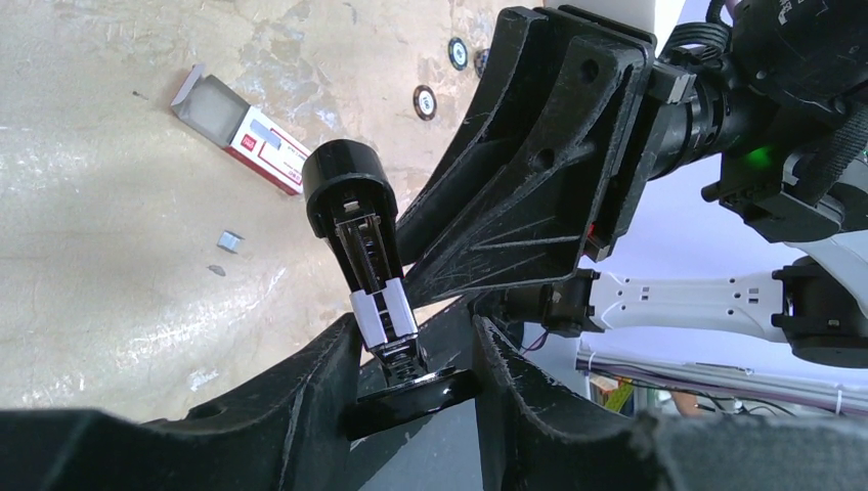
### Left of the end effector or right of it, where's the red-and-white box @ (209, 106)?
left

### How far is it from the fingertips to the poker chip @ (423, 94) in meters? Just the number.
0.406

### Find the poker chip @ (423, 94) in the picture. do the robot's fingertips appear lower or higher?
lower

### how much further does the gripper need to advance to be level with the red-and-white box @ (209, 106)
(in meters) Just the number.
0.198

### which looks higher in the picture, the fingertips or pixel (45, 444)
the fingertips

